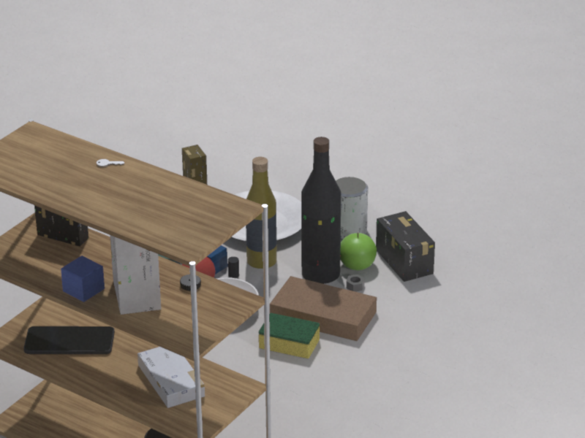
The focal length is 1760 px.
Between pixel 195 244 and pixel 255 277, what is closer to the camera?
pixel 195 244

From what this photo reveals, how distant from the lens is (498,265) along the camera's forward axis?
11.392ft

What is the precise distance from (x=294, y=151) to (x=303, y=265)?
18.77 inches

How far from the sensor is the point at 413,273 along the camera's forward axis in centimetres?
342.4

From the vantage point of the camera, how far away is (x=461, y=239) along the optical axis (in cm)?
355.0

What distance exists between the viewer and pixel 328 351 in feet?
10.64

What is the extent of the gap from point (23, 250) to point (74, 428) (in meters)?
0.35

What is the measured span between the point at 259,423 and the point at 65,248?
475mm

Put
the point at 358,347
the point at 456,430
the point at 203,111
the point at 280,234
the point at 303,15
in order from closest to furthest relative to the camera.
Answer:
the point at 456,430 < the point at 358,347 < the point at 280,234 < the point at 203,111 < the point at 303,15

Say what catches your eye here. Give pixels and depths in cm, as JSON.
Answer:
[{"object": "sponge", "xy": [291, 336], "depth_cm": 321.7}, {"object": "bottle", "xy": [255, 227], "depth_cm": 341.5}]

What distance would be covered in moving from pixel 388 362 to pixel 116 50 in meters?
1.36

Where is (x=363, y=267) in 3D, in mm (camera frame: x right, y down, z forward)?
(137, 95, 3435)

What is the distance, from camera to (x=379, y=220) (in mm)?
3469

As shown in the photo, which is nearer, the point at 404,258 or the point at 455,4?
the point at 404,258

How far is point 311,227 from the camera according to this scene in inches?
132.10

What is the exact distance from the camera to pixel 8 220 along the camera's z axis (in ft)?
11.87

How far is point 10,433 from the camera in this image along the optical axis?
3041mm

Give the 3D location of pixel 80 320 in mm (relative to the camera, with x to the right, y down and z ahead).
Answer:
(-364, 175, 3021)
